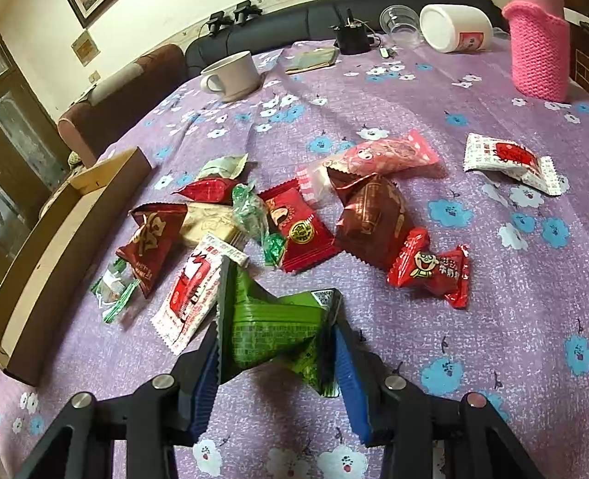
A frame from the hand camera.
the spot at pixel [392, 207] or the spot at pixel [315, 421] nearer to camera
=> Of the spot at pixel [392, 207] and the spot at pixel [315, 421], nearest the camera position is the spot at pixel [315, 421].
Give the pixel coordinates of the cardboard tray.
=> [50, 253]
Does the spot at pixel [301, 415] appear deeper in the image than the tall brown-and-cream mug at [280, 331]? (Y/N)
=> I can't tell, because I don't see any tall brown-and-cream mug.
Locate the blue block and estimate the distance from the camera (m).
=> I can't answer that: there isn't a blue block in the photo.
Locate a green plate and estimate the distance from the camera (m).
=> No green plate in view, so I can't say.
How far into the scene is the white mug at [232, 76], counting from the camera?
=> The range from the camera to the white mug at [232, 76] is 0.363 m.
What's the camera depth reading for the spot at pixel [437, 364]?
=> The distance between the lens and the spot at pixel [437, 364] is 0.099 m.
